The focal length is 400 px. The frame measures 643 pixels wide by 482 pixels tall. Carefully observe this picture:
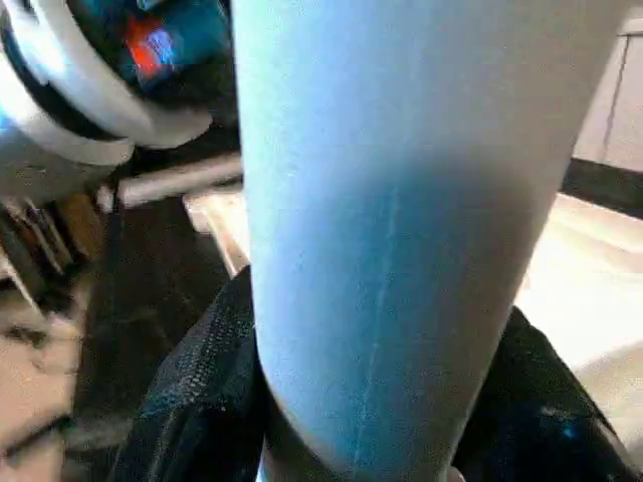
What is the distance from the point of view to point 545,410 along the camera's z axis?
63 millimetres

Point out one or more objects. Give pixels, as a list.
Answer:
- leg (403, 202)

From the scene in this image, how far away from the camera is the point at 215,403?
0.208ft

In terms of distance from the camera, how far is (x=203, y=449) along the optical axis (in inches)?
2.38

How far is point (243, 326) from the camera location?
7.7cm

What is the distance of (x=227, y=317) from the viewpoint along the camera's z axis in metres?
0.078

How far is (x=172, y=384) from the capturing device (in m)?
0.065

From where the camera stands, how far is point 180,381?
0.066m

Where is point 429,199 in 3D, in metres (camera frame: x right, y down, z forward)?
(0.012, -0.005, 0.044)

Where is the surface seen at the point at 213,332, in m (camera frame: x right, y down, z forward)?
(-0.020, 0.016, 0.075)

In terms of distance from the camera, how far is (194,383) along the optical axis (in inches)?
2.57
